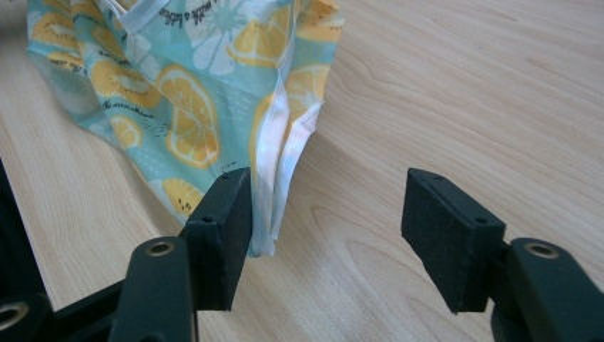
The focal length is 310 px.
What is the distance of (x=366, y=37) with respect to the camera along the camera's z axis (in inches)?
11.21

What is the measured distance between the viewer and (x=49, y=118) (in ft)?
0.791

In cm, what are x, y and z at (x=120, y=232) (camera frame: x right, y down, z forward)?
(-10.4, 3.6, 17.7)

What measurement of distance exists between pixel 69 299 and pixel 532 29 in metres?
0.399

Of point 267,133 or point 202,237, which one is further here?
point 267,133

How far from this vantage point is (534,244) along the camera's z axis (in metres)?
0.066

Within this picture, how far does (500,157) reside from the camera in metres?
0.194

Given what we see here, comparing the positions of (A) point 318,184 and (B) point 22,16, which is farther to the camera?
(B) point 22,16

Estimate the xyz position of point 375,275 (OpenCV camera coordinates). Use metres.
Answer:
(0.037, 0.052, 0.154)

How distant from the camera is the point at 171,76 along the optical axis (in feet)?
0.525

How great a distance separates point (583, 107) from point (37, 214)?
367 mm

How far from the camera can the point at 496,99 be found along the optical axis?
22.6 centimetres

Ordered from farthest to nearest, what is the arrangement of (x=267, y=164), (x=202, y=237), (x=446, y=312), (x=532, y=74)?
(x=532, y=74)
(x=446, y=312)
(x=267, y=164)
(x=202, y=237)

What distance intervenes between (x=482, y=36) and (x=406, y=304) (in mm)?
251

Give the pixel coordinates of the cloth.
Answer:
(200, 86)

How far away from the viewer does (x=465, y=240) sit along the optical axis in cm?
7.1

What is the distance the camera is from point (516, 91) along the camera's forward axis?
0.753 ft

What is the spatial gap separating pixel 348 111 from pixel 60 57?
0.644 feet
